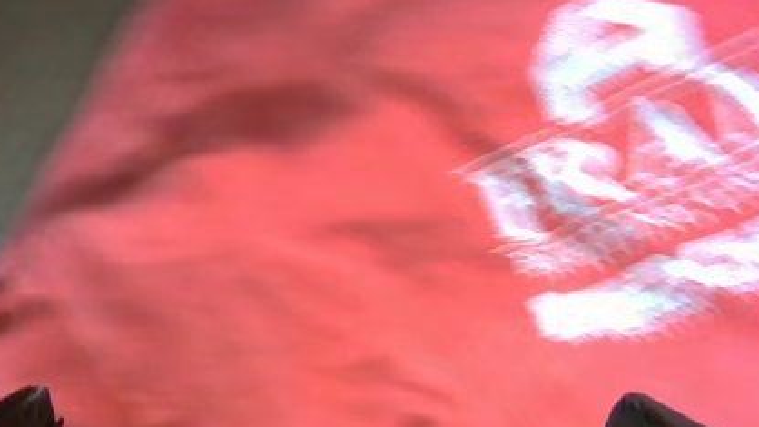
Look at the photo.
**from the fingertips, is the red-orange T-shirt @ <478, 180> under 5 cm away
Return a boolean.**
False

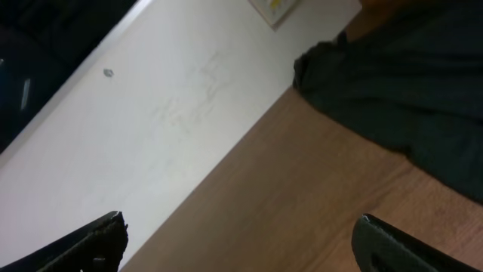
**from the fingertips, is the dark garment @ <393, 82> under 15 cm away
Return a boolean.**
False

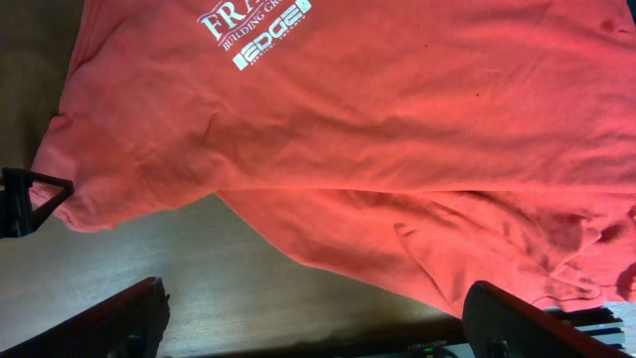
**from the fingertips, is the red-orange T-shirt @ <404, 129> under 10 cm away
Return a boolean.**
False

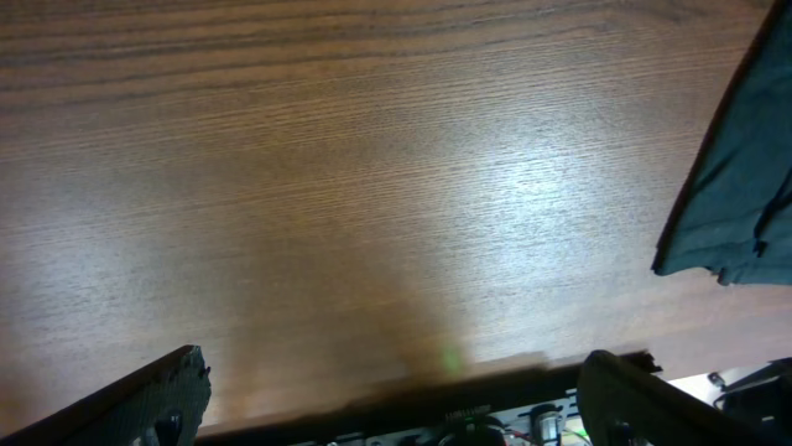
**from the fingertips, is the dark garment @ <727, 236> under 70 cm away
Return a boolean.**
True

